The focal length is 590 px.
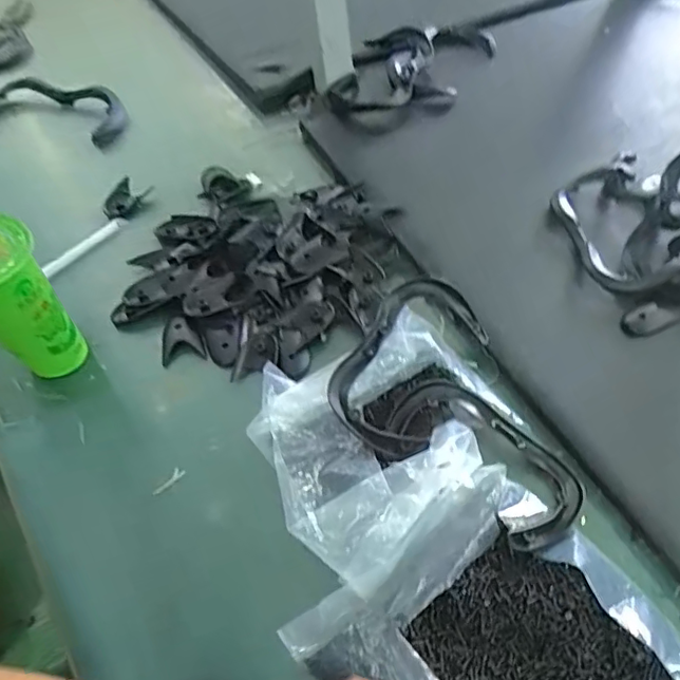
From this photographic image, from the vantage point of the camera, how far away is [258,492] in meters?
0.52

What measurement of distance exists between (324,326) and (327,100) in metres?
0.36

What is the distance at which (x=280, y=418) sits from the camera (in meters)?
0.54

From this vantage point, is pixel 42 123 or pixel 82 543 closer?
pixel 82 543

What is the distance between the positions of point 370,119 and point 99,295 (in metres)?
0.39

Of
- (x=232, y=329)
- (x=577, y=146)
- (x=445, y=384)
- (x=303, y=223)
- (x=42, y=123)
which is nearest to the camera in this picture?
(x=445, y=384)

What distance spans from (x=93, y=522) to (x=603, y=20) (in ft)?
3.16

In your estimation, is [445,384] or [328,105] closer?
[445,384]

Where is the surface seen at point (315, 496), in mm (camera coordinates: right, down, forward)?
(-19, 129, 473)

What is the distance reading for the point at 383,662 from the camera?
386 mm

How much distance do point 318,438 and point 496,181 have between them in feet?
1.49

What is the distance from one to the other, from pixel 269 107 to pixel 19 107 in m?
0.31

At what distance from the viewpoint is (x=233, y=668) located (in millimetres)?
421

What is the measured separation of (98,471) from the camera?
1.775ft

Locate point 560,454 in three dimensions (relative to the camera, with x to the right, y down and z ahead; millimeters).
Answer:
(198, 102, 494)

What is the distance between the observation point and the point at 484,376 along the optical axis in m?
0.57

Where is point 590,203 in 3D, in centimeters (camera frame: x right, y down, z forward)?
(29.5, -15.5, 68.9)

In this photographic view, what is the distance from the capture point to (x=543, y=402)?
52.7cm

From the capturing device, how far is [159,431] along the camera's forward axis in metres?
0.57

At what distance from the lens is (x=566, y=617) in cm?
39.2

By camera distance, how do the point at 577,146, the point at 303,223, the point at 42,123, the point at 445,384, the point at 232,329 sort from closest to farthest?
1. the point at 445,384
2. the point at 232,329
3. the point at 303,223
4. the point at 577,146
5. the point at 42,123

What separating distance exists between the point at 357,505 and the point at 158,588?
172mm

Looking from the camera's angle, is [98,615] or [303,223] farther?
[303,223]
